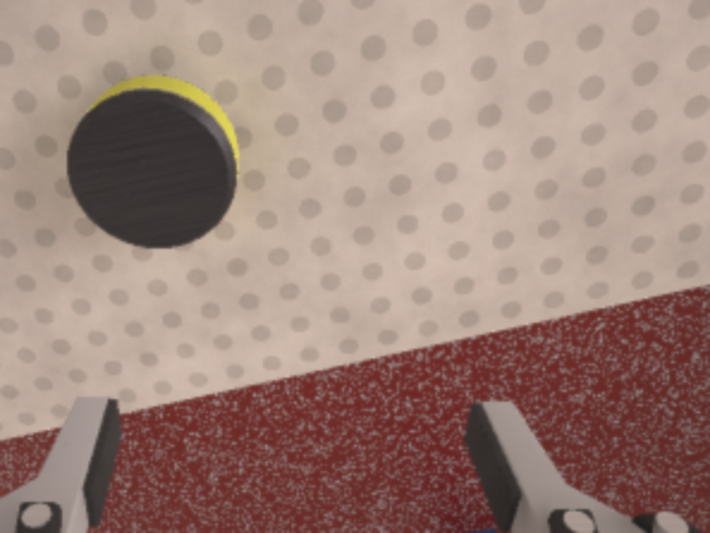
Give me the range from the camera to the can near [154, 163]. Reply in plain English.
Maybe 29.8 centimetres.
How much distance lies between the can near [154, 163] and pixel [13, 156], point to point? Reply in plain English.
Roughly 9.0 centimetres in a straight line.
What's the camera's distance to pixel [680, 144]? Reply in plain English.
Maybe 37.5 centimetres.
